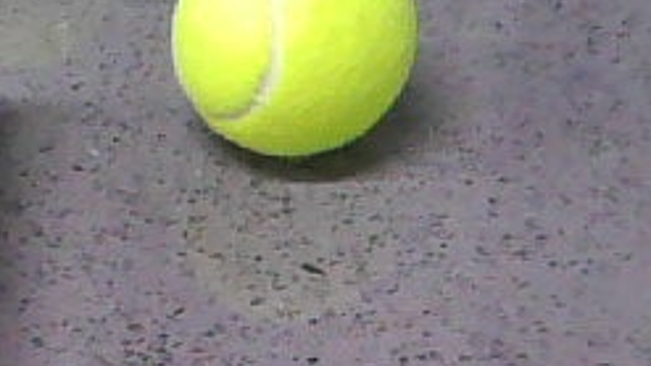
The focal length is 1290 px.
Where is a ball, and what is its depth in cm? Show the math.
Position in the image: (299, 14)
Opposite edges: (172, 34), (417, 34)
Size in the image = 417 - 172 = 245 px
Actual size ≈ 6.6 cm
Distance from the camera = focal length × actual size / size in the image = 1290 × 6.6 / 245 = 34.8 cm
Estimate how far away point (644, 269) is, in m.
0.333
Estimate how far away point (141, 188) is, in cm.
36.5
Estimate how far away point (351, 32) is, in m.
0.336
